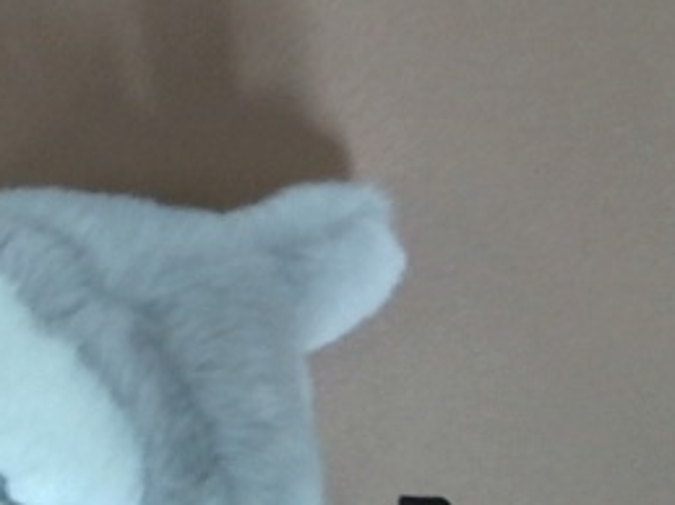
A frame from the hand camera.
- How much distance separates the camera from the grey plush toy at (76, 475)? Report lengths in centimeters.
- 13.8 centimetres
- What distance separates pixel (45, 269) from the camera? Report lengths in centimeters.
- 14.7 centimetres
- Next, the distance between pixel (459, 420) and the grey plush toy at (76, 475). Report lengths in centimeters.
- 11.6 centimetres
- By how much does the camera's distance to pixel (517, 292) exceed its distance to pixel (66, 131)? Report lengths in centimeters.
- 4.2 centimetres
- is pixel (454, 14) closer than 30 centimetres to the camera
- yes
